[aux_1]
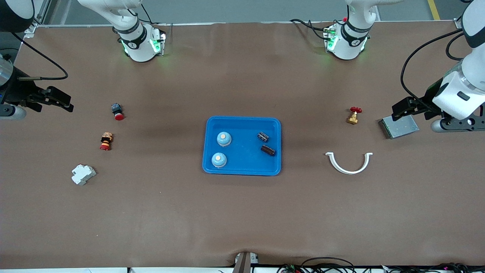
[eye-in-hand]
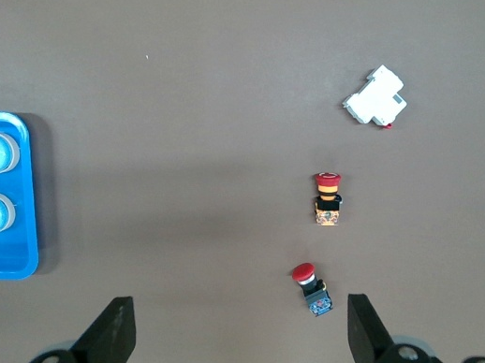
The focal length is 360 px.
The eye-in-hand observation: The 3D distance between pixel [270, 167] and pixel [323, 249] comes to 157 millimetres.
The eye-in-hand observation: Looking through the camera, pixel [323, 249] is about 579 millimetres away.
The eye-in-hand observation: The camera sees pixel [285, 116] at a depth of 549 millimetres.
